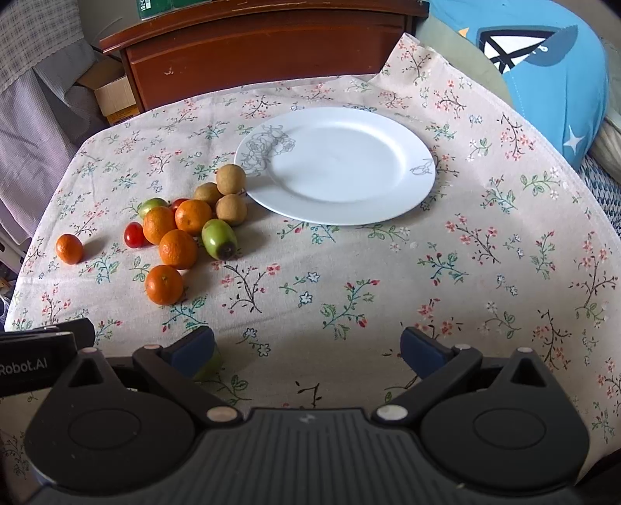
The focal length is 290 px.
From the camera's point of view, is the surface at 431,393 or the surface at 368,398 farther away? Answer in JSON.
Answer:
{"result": "surface at 368,398"}
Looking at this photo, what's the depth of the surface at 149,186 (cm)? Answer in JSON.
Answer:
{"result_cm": 28.8}
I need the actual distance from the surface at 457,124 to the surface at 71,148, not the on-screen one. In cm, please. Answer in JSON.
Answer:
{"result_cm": 70.2}
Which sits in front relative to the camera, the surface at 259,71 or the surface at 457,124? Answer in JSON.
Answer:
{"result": "surface at 457,124"}
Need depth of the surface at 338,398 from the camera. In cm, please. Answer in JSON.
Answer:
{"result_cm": 16.3}
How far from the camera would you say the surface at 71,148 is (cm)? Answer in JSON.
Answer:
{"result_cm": 42.5}
